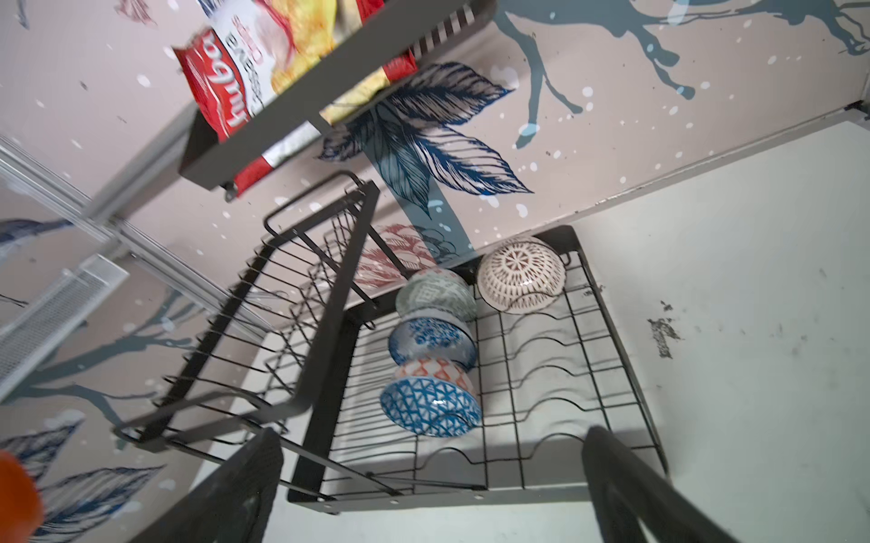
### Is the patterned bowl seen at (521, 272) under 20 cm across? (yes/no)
Yes.

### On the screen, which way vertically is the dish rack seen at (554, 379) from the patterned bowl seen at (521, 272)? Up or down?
Down.

